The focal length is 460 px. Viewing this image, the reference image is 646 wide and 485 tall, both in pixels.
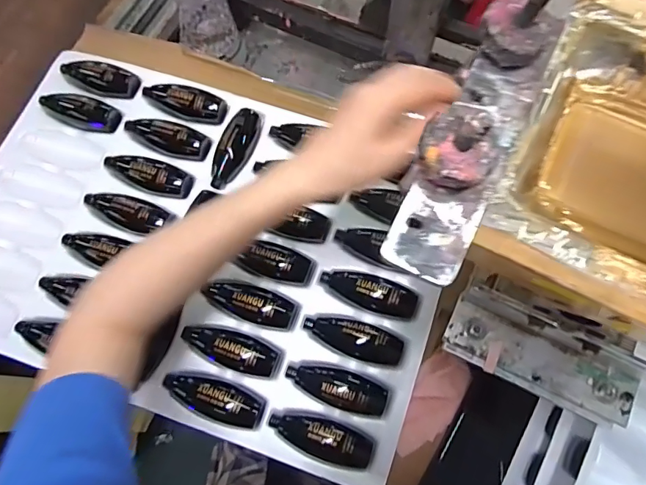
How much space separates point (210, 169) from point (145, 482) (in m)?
1.109

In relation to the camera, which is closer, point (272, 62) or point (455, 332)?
point (455, 332)

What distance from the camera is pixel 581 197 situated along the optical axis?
0.228 metres

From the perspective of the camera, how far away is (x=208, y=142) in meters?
0.544

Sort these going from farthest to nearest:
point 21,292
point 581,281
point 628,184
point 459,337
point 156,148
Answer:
1. point 156,148
2. point 21,292
3. point 459,337
4. point 628,184
5. point 581,281

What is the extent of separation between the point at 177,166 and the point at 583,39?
1.436 feet

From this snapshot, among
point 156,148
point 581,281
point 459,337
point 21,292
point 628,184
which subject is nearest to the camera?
point 581,281

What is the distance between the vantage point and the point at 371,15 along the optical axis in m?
0.588

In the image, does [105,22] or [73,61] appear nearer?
[73,61]

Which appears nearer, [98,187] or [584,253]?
[584,253]

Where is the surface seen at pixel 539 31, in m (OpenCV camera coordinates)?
(0.098, -0.095, 0.205)

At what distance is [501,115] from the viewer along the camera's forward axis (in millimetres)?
207

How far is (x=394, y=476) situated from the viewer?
0.449 meters

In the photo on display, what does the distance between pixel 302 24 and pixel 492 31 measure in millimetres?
417

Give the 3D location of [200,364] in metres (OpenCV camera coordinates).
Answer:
(-0.126, 0.127, 0.471)

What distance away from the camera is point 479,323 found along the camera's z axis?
1.120 feet

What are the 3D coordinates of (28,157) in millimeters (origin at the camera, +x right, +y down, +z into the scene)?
(-357, -102, 560)

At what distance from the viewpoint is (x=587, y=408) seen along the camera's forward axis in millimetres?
324

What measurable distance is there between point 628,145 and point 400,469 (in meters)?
0.362

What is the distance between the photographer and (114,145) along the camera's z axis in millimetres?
560

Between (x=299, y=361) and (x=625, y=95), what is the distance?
1.168 feet

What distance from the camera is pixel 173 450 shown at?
1.305 metres

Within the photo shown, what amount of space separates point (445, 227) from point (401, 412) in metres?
0.311
